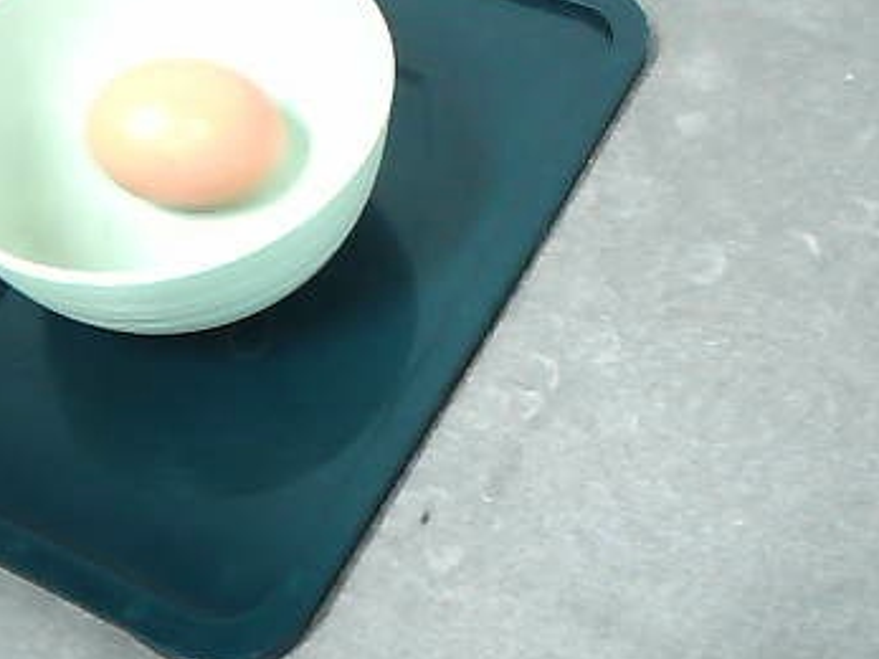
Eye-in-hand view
How far should the jaws open to grab the tan egg?
(A) 5.4 centimeters
(B) 2.5 centimeters
(C) 3.7 centimeters
(A)
Can you measure the tray seen at (186, 485) to the tan egg seen at (186, 135)?
(A) 10.0 centimeters
(B) 18.8 centimeters
(A)
